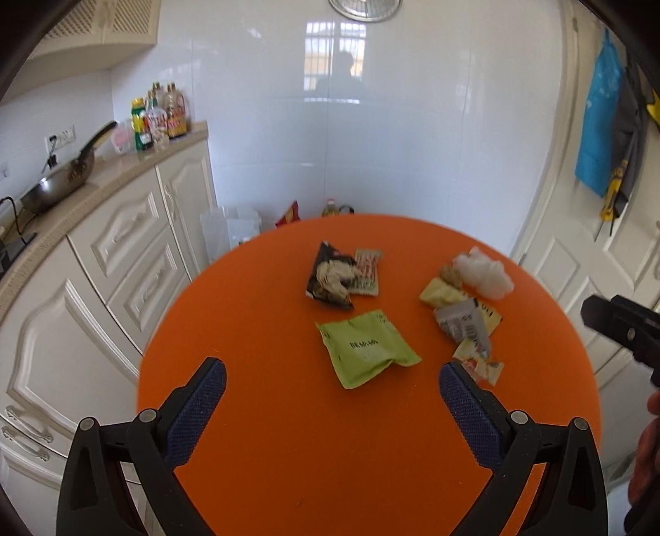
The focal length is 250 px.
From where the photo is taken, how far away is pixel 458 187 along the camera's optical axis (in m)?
1.109

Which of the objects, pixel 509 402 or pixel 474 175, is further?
pixel 474 175

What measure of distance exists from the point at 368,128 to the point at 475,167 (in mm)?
555

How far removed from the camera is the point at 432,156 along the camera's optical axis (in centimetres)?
105.0

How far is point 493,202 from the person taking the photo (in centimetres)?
110.0

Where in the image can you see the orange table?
(268, 453)

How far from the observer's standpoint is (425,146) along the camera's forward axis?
1.028 m

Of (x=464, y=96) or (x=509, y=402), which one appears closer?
(x=509, y=402)

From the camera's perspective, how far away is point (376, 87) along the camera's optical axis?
0.898 m

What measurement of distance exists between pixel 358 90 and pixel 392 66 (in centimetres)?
20.2

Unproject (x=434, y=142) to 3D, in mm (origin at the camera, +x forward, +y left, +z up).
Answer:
(1004, -496, 628)

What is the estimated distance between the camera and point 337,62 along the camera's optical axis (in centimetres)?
84.3

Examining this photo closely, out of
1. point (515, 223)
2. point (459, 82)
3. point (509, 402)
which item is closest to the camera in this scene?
point (509, 402)

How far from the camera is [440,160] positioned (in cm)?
105.1

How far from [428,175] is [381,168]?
23.4 cm

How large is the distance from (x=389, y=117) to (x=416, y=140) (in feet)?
0.542

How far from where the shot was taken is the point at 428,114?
0.925 metres

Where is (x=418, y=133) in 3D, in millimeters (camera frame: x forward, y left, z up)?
(995, -413, 661)
